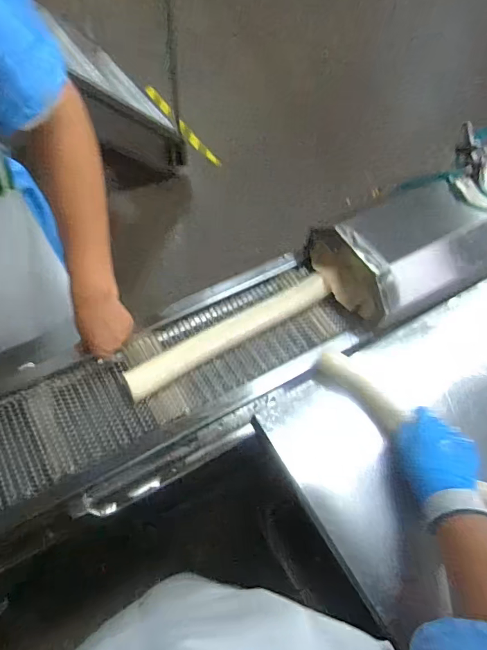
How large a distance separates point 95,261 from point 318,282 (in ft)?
1.167

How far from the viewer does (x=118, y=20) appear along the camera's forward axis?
1.981 meters

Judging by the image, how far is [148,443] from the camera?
2.011 feet

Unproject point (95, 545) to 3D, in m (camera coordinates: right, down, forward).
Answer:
(-0.263, 0.392, 0.744)

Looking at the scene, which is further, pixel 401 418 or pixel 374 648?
pixel 401 418

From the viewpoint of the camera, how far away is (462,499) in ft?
1.637

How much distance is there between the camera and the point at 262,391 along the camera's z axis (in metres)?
0.640

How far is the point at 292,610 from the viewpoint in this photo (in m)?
0.340

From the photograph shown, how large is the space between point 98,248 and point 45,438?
0.284 meters

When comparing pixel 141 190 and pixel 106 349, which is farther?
pixel 141 190

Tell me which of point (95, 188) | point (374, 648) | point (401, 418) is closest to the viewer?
point (374, 648)

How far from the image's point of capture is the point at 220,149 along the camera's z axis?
2.412m

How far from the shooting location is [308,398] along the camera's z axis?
644mm

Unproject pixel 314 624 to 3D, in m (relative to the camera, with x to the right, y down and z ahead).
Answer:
(0.054, 0.226, 0.320)

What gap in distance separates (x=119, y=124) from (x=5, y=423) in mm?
1668

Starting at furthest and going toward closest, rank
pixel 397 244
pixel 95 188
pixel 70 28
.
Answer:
pixel 70 28
pixel 397 244
pixel 95 188

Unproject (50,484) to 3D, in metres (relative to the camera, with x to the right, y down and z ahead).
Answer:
(-0.263, 0.217, 0.568)

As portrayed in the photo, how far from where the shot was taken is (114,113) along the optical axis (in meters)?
1.883

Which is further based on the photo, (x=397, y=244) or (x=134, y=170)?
(x=134, y=170)

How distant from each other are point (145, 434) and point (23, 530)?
20.3cm

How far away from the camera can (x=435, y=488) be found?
1.727ft

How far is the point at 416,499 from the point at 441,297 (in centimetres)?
34.4

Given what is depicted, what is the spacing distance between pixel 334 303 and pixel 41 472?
515mm
